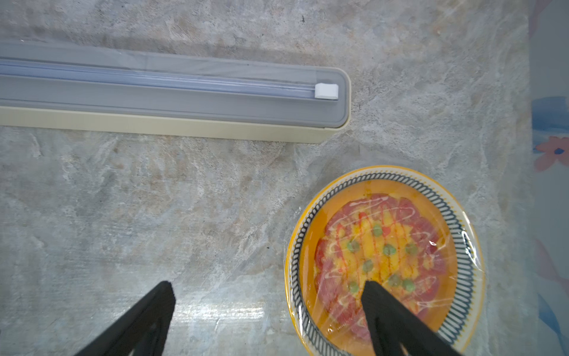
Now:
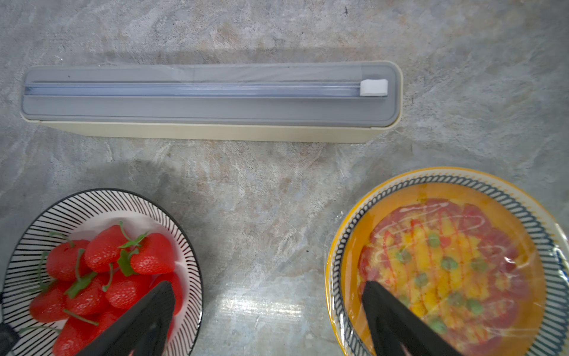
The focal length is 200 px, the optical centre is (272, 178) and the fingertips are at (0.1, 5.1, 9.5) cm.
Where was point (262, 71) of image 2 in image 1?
[221, 66]
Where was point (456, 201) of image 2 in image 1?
[394, 195]
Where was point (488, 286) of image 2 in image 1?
[418, 267]
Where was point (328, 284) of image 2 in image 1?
[287, 278]
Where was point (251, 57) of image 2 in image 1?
[211, 53]
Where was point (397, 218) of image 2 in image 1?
[347, 212]
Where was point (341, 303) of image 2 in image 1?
[300, 295]
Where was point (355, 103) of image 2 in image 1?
[311, 104]
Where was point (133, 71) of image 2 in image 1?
[71, 52]
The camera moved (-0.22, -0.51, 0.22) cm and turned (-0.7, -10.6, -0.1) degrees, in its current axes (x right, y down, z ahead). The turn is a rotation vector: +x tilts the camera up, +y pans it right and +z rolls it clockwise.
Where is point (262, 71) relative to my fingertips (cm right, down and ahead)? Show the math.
Same point in image 1: (221, 66)
Lens distortion: small
With the camera's turn undone = (221, 66) rotated by (0.7, 10.6, 0.1) degrees = (259, 66)
Disparity in y = 66 − 71 = -5 px, too small to triangulate
Estimated depth ≈ 17.8 cm
Right of the camera ≈ -0.9 cm
Down from the camera ≈ -8.9 cm
Offset = (right, down, depth) − fingertips = (-0.9, -8.9, 17.8) − (0.1, 5.1, 9.5) = (-1.0, -14.0, 8.3) cm
Would closing now pinch that exact spot? no
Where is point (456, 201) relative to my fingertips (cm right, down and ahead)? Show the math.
Same point in image 1: (394, 195)
Lens distortion: small
With the camera's turn undone = (394, 195) rotated by (0.7, 10.6, 0.1) degrees = (452, 195)
Disparity in y = 195 − 201 = -6 px, too small to triangulate
Estimated depth ≈ 19.2 cm
Right of the camera ≈ 17.8 cm
Down from the camera ≈ 2.1 cm
Offset = (right, down, depth) − fingertips = (17.8, 2.1, 19.2) − (0.1, 5.1, 9.5) = (17.7, -3.0, 9.7) cm
Would closing now pinch that exact spot? no
